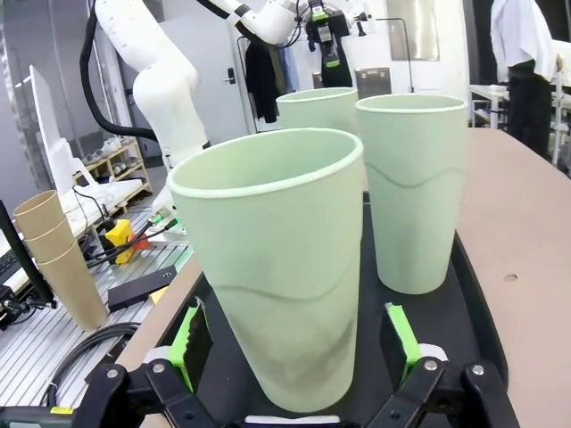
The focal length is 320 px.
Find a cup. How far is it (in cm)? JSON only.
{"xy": [272, 222], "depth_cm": 10.8}
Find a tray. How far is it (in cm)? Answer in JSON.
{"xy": [451, 318], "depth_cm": 23.0}
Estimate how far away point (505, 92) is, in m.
2.159
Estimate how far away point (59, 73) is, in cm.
228.8
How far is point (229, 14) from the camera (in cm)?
65.5
